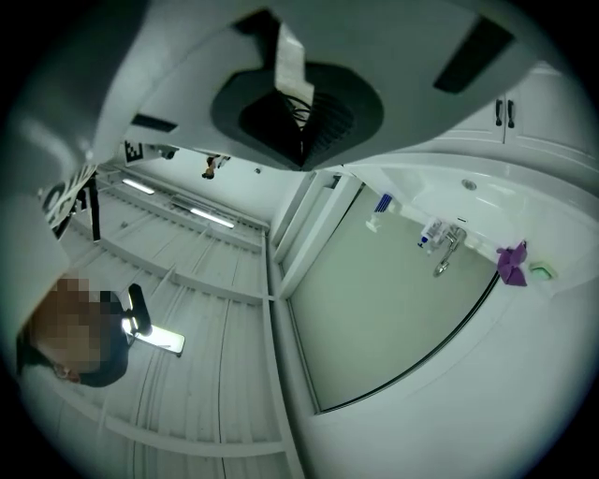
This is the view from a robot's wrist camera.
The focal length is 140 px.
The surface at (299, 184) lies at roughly 3.14 m from the camera.
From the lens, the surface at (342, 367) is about 0.90 m away.
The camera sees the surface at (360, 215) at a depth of 1.43 m.
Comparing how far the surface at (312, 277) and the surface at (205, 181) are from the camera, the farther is the surface at (205, 181).
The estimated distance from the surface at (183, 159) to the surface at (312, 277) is 4.96 m.
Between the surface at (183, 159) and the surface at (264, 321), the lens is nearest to the surface at (264, 321).
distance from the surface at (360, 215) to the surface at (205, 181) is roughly 4.47 m
